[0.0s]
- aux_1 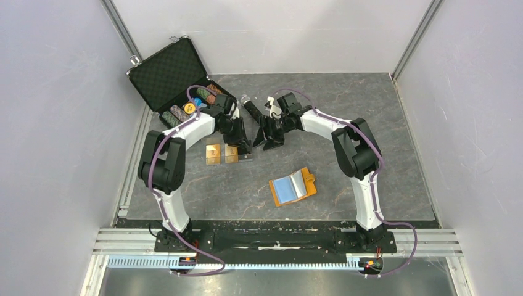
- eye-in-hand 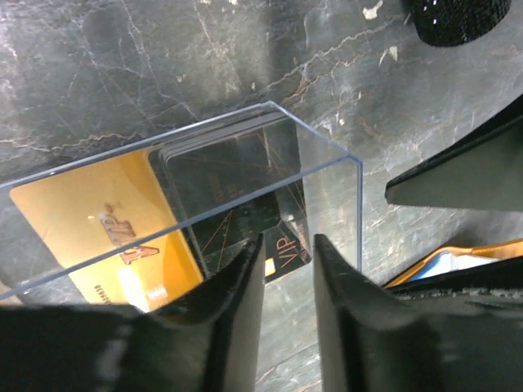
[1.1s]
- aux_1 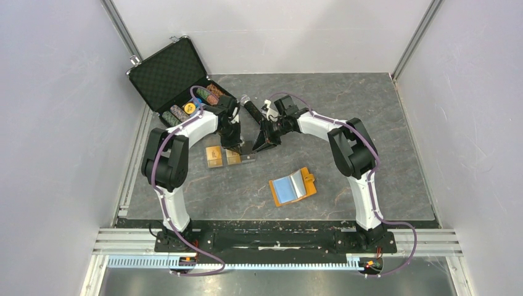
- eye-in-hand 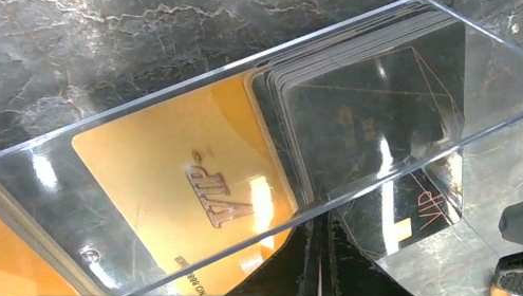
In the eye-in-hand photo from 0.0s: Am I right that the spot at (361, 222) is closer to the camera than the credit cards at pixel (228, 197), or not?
No.

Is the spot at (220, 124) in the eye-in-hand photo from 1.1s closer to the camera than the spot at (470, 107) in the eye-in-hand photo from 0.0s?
Yes.

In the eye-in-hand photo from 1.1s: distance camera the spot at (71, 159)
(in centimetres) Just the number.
14.1

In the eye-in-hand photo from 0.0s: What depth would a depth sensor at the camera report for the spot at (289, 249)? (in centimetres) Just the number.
18.4

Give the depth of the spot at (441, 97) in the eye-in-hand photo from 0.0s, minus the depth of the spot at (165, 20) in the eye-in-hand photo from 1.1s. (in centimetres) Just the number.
7.2

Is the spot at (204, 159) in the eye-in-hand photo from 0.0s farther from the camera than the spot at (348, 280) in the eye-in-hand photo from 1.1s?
Yes.

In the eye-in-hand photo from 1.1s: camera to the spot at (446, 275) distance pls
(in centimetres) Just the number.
23.5

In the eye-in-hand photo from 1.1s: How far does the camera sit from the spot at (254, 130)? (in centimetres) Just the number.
13.3

